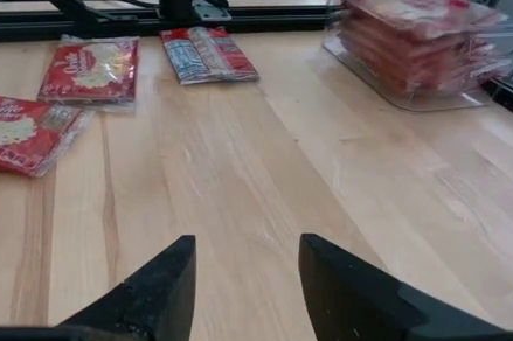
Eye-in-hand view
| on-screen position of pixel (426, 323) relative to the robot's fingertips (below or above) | Below |
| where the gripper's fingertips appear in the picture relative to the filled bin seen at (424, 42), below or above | Below |
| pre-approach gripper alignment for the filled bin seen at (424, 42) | Right: 22 cm, up: 6 cm |
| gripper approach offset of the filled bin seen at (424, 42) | 35 cm |
